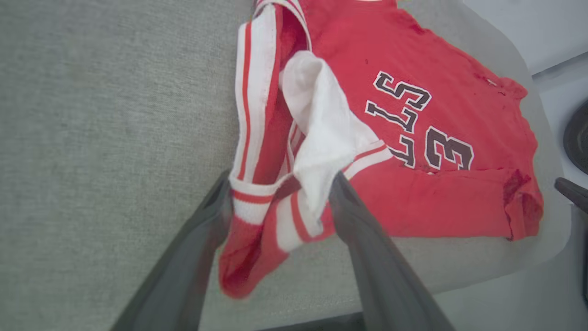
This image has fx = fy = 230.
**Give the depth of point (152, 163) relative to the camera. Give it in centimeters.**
Somewhere near 13.3 centimeters.

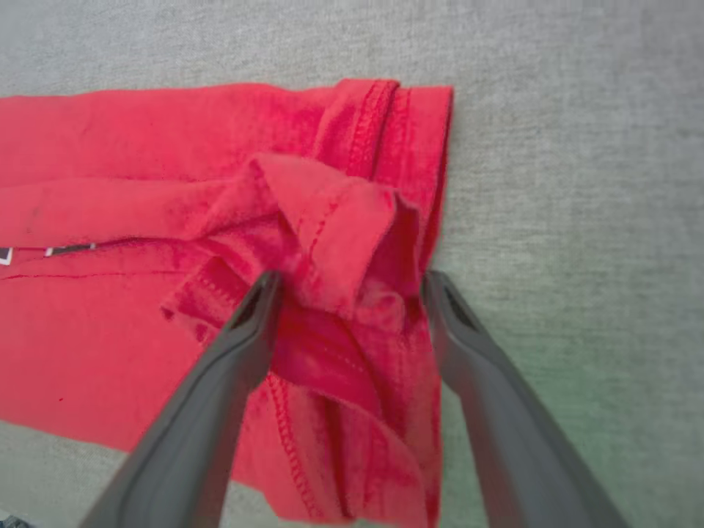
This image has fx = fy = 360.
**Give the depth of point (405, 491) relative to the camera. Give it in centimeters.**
Somewhere near 10.0 centimeters.

